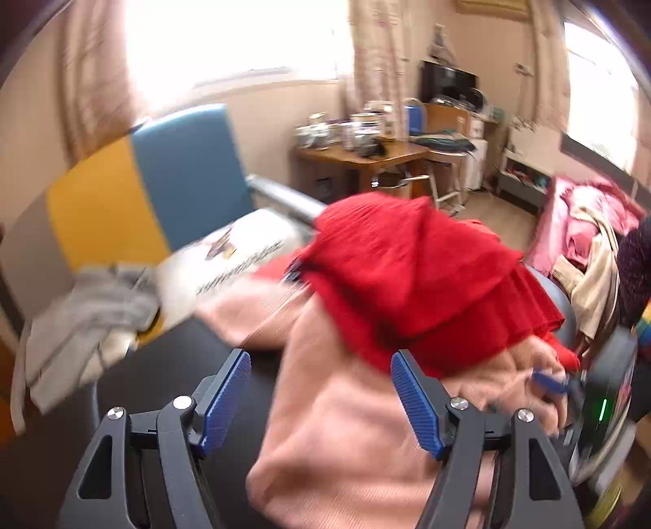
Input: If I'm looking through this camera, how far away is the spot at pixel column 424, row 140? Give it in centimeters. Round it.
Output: 125 centimeters or so.
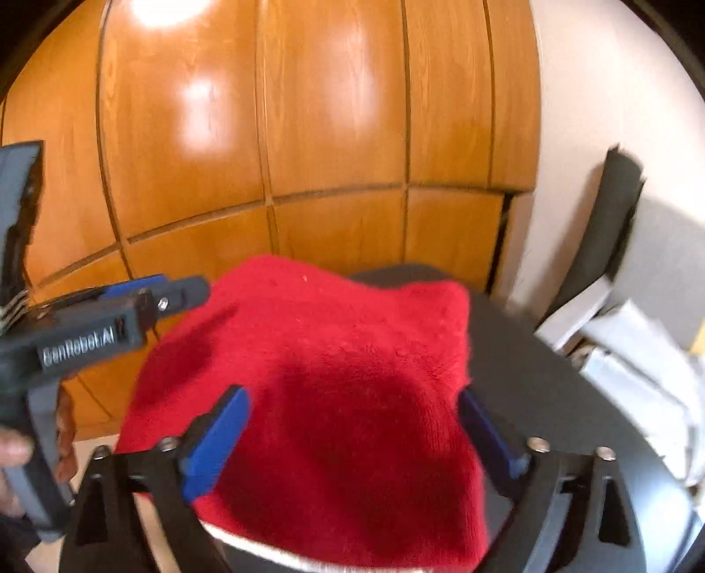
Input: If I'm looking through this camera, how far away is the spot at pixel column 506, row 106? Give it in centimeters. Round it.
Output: 68 centimeters or so.
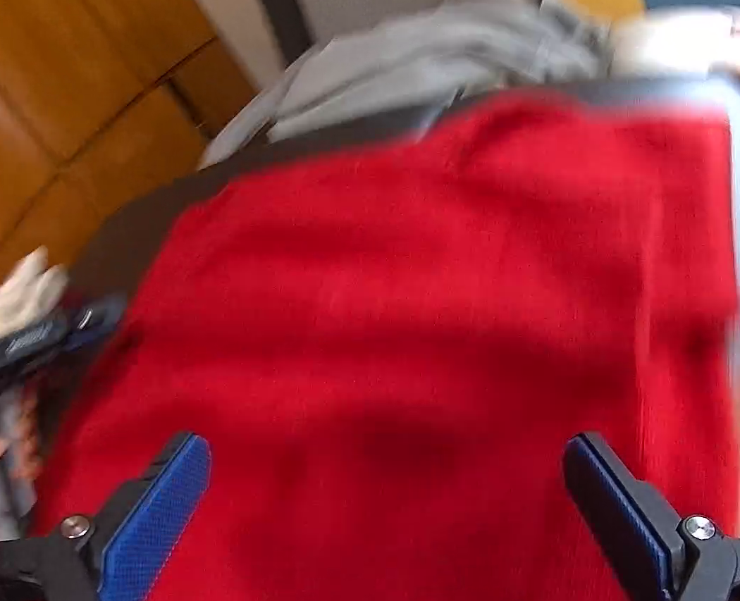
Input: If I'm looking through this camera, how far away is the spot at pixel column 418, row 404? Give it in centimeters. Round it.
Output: 17 centimeters or so.
